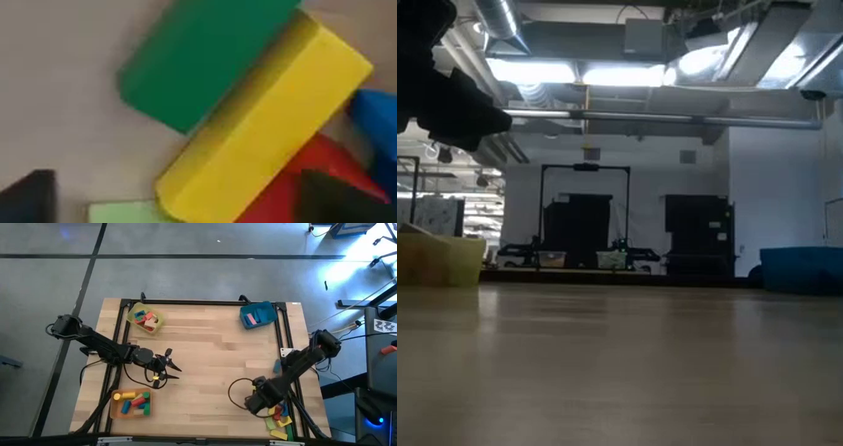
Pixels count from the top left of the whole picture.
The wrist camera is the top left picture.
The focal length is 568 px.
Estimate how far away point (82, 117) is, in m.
0.178
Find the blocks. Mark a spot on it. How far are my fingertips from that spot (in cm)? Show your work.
Where the fingertips would meet: at (187, 196), depth ≈ 10.9 cm
Blocks: at (247, 178), depth ≈ 18.3 cm
Forward = object depth - fingertip depth = 18.3 - 10.9 = 7.4 cm
Right of the fingertips ≈ 2.7 cm
Down from the fingertips ≈ 0.7 cm
Straight-line distance = √(forward² + right² + down²) = √(7.4² + 2.7² + 0.7²) = 7.9 cm
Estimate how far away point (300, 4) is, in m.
0.170
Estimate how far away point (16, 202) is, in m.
0.085
